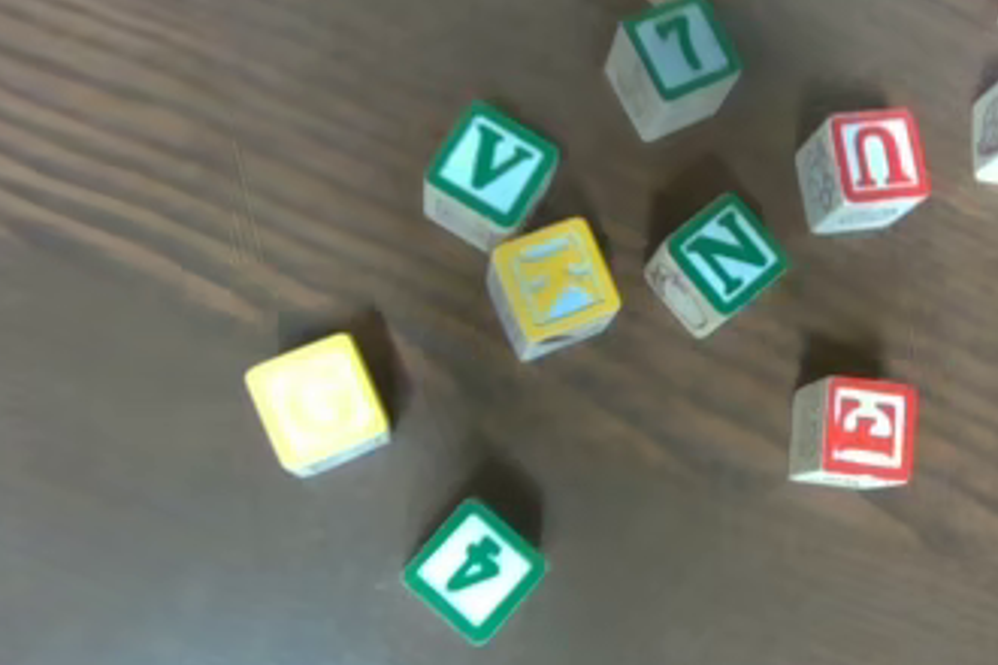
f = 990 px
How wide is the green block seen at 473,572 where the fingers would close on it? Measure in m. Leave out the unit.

0.029

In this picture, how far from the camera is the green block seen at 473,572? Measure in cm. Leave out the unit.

27.1

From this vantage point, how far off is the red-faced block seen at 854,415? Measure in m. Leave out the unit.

0.298

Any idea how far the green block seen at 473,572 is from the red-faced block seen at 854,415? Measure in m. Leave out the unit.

0.123

